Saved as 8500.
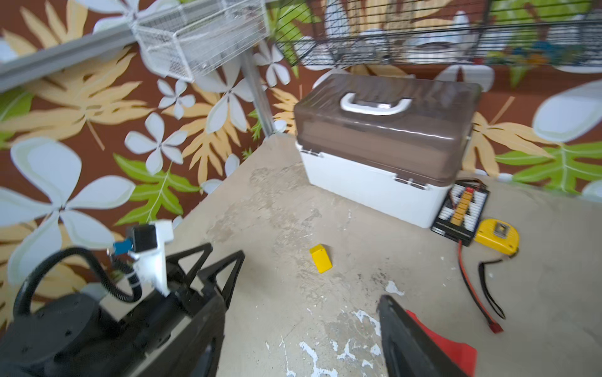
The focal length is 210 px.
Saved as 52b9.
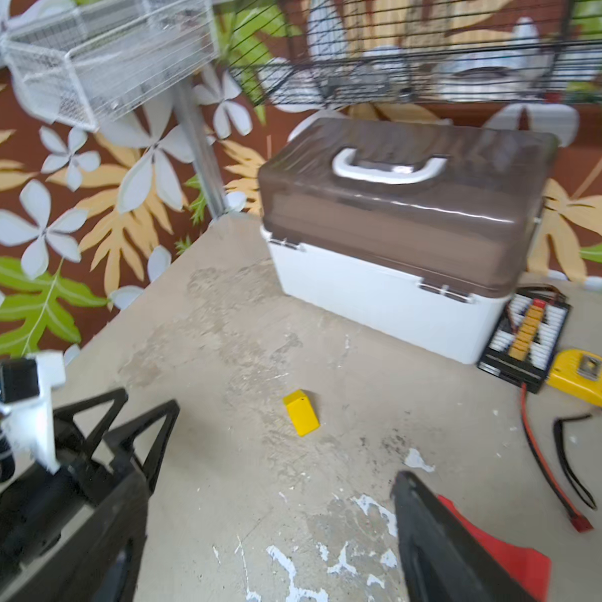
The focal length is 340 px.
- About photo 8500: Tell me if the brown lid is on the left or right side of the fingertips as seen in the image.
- Right.
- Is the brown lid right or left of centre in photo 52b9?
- Right.
